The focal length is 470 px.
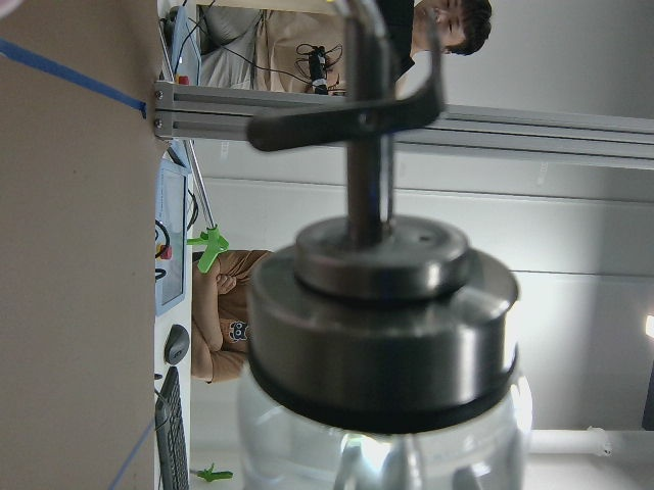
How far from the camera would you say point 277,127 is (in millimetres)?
204

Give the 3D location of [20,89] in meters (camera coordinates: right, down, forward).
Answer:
(-0.196, -0.098, 0.300)

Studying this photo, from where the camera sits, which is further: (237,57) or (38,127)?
(237,57)

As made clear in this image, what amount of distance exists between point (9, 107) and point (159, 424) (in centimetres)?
86.3

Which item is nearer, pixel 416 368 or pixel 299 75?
pixel 416 368

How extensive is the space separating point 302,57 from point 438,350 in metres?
1.523

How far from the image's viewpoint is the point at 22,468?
0.323 meters

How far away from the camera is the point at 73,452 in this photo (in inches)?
15.67

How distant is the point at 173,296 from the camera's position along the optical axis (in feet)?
3.239

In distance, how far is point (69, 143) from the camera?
1.203 feet

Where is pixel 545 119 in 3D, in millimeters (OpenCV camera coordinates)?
(268, -153, 584)

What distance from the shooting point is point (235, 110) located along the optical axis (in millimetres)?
556

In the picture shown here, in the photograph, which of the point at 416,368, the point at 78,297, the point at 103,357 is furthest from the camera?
the point at 103,357

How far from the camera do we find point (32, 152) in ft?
1.039

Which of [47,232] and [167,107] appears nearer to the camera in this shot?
[47,232]

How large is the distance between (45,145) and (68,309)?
5.21 inches

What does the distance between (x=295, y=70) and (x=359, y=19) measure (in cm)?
145.0

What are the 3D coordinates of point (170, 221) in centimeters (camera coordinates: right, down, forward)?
(-31.6, -4.5, 94.4)

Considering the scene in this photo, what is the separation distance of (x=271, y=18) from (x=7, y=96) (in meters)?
1.379

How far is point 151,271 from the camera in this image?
59.0 centimetres

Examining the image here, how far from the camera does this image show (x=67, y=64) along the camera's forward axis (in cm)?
35.7

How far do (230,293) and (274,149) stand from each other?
56.27 inches

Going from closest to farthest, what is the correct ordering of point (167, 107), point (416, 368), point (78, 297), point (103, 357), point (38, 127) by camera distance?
point (416, 368), point (38, 127), point (78, 297), point (103, 357), point (167, 107)
